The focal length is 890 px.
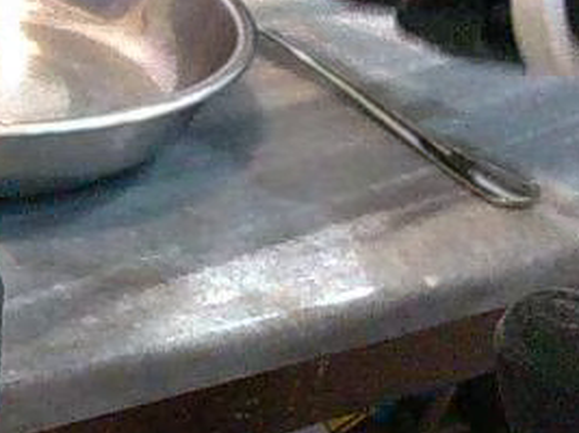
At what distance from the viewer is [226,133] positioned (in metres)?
0.25

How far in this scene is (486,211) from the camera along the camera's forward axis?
0.24m

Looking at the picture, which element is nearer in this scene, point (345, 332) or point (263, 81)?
point (345, 332)

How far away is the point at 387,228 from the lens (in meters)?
0.23

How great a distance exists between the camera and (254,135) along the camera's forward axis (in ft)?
0.82

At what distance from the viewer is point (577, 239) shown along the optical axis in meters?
0.24

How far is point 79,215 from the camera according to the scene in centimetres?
20.3

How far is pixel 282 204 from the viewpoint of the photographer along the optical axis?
226mm

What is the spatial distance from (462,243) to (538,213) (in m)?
0.03

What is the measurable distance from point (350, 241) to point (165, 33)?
9.9 cm

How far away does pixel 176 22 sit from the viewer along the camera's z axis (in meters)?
0.27

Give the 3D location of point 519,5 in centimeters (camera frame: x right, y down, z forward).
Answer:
(5.8, -5.3, 23.2)

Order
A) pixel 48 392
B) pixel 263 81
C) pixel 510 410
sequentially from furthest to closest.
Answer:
pixel 263 81 > pixel 48 392 > pixel 510 410

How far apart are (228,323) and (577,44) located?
122mm

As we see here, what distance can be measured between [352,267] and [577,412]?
0.398ft

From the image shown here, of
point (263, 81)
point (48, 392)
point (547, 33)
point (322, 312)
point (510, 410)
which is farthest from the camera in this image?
point (263, 81)

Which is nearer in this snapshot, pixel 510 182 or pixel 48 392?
pixel 48 392

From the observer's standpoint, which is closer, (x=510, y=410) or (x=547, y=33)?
(x=510, y=410)

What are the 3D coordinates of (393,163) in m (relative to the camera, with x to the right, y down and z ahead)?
(0.029, -0.015, 0.253)

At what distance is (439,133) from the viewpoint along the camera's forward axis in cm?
27.4

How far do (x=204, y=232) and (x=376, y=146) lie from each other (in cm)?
7.2

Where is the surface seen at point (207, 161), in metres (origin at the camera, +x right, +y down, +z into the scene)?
(-0.022, -0.015, 0.236)
